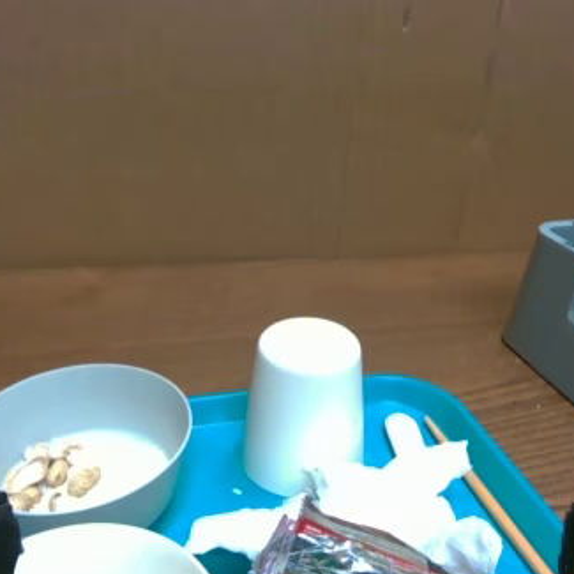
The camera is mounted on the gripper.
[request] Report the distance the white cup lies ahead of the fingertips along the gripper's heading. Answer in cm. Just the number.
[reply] 18.3
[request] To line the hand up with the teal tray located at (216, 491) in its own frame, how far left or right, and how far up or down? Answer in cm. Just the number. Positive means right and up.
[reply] [-4.2, -16.0]
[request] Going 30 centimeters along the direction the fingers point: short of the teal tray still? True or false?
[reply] False
